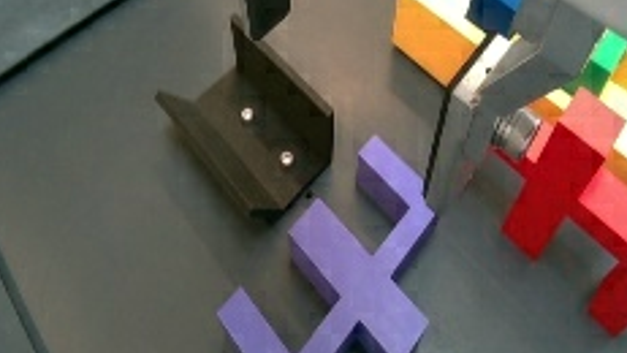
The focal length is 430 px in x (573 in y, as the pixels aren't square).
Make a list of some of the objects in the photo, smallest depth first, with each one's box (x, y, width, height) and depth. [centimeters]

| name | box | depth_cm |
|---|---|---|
| yellow block | [529, 90, 44, 35] | 32.2 |
| black metal bracket | [157, 16, 177, 204] | 36.4 |

